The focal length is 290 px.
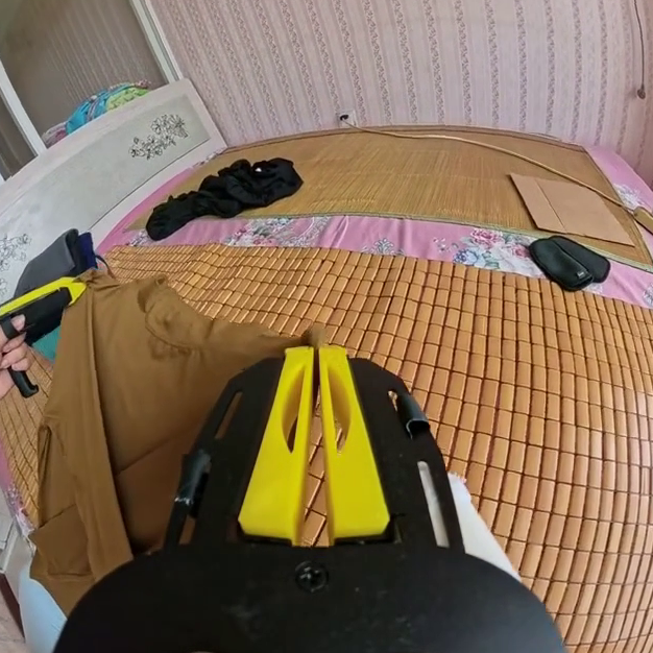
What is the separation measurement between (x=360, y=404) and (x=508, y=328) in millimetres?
410

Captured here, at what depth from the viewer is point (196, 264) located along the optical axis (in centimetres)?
67.5

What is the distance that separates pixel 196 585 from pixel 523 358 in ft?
1.450

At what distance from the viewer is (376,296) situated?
1.613ft

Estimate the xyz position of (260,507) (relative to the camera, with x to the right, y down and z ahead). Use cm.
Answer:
(-1.5, 4.0, 5.7)

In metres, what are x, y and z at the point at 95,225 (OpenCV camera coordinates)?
(-0.979, -0.448, 0.977)

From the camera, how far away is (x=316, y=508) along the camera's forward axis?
0.966 feet

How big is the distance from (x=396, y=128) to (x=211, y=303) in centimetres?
111.6

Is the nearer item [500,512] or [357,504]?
[357,504]

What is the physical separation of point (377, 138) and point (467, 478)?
3.956 feet

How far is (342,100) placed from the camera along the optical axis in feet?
3.815

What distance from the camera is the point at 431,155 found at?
2.783 feet

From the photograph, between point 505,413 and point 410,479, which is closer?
point 410,479

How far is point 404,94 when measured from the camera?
1.051 meters

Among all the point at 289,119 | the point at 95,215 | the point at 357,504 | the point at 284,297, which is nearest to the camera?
the point at 357,504

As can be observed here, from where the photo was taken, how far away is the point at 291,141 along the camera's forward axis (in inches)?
49.28

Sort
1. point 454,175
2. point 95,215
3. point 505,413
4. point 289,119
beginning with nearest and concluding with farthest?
point 505,413 < point 454,175 < point 95,215 < point 289,119

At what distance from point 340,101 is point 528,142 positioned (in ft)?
2.792

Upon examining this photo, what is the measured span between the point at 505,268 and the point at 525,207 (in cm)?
25.8

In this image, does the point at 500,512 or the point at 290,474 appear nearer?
the point at 290,474

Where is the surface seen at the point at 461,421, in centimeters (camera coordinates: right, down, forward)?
(16.9, 11.6, 32.9)

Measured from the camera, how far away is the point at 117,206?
3.440 feet

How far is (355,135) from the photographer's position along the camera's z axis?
3.690 feet
